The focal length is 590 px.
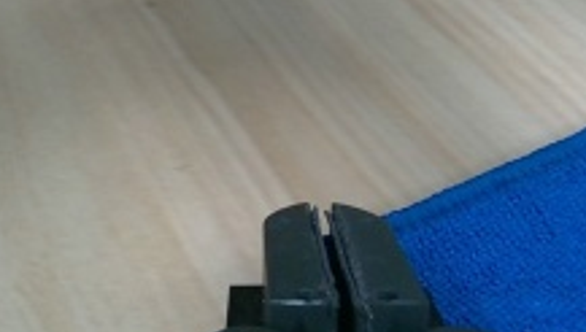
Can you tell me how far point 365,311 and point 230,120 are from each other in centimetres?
9.5

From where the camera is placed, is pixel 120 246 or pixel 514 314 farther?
pixel 120 246

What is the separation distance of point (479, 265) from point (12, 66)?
0.468 ft

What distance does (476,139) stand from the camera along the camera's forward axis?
15.5 cm

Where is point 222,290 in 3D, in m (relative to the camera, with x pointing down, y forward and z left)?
(0.028, 0.131, 0.016)

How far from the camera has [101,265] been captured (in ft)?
0.445

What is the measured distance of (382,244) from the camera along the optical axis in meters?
0.089

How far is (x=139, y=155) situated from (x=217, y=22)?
5.3 centimetres

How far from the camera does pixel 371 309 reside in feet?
0.241

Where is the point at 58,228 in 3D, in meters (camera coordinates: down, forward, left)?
(0.015, 0.142, 0.058)

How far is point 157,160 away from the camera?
15.3cm

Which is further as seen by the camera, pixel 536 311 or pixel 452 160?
pixel 452 160

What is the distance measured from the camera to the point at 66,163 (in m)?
0.153

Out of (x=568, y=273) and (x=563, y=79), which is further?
(x=563, y=79)

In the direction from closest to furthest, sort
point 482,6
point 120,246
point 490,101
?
1. point 120,246
2. point 490,101
3. point 482,6

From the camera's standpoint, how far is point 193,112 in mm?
162

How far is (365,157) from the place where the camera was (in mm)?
152

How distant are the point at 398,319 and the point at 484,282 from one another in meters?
0.059

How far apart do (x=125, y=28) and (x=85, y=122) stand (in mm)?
38

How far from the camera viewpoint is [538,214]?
141 millimetres

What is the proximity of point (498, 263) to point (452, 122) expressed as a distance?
42mm

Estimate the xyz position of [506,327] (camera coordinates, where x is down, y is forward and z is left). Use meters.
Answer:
(0.030, 0.108, -0.039)

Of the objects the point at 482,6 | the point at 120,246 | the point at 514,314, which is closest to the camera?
the point at 514,314
